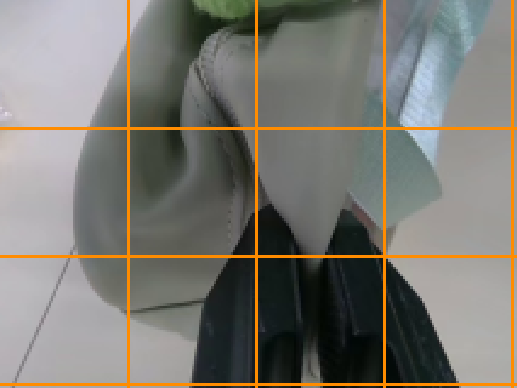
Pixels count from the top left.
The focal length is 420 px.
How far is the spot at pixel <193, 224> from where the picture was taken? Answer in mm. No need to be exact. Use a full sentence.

Along the camera's viewing axis, the spot at pixel <193, 224> is 107 millimeters out.

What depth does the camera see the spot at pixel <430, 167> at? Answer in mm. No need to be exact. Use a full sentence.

Along the camera's viewing axis, the spot at pixel <430, 167> is 116 millimeters out.

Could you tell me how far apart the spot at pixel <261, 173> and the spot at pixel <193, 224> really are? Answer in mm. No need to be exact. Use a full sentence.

The 3D distance between the spot at pixel <261, 173> and the spot at pixel <193, 224> comes to 33 millimeters.

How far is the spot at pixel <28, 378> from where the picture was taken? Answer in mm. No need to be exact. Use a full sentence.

The camera sees the spot at pixel <28, 378> at a depth of 222 millimeters.

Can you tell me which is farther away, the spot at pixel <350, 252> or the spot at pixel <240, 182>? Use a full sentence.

Of the spot at pixel <350, 252> and the spot at pixel <240, 182>, the one sitting further away is the spot at pixel <240, 182>.

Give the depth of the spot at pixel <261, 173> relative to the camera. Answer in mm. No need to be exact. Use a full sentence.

The distance from the camera to the spot at pixel <261, 173> is 80 millimeters.

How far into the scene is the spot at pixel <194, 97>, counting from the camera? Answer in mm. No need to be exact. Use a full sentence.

The z-distance from the camera to the spot at pixel <194, 97> is 91 millimeters.

